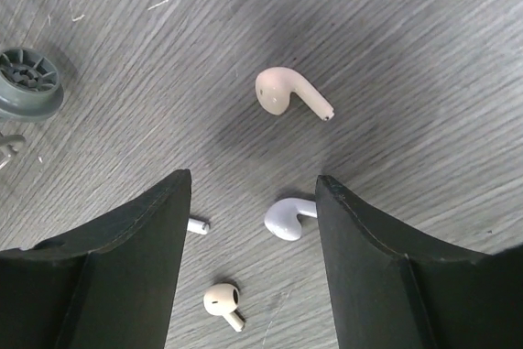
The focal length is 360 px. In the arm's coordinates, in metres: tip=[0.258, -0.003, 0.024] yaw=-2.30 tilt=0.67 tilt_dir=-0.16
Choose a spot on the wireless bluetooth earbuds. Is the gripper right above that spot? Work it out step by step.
Wireless bluetooth earbuds: at (287, 217)
Spot straight below the gripper: (263, 173)
Offset right in the image ≈ 0.013 m
Offset up in the image ≈ -0.015 m
Image right, in the arm's axes = (cos(yaw), sin(yaw)) = (cos(-2.30), sin(-2.30)) = (-0.666, -0.746)
Image up, in the arm's axes = (-sin(yaw), cos(yaw)) = (0.746, -0.666)
Move = offset right × image right + offset up × image up = 0.013 × (-0.666, -0.746) + (-0.015) × (0.746, -0.666) = (-0.020, 0.000) m
New position = tip + move = (0.258, -0.003) + (-0.020, 0.000) = (0.238, -0.003) m
Distance to move = √((-0.020)² + 0.000²) = 0.02000 m
Lined up (within 0.02 m)? 0.02000 ≥ 0.02, so no
